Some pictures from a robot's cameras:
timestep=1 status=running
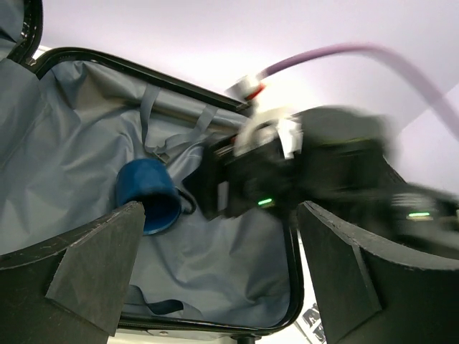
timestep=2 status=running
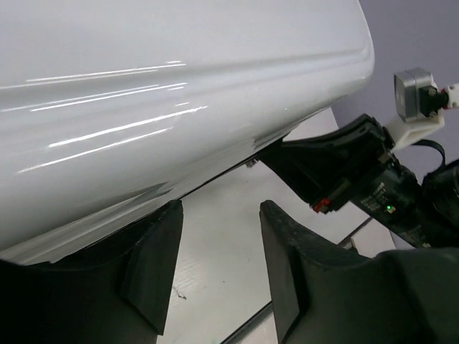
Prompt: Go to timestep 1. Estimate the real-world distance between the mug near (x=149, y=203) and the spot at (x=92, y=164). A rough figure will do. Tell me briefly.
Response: My estimate is 0.13m.

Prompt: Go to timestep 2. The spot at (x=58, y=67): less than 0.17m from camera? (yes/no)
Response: yes

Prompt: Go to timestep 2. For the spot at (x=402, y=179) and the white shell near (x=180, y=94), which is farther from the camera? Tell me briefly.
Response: The spot at (x=402, y=179) is further away.

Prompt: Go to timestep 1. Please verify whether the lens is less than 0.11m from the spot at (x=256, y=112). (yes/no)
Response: no

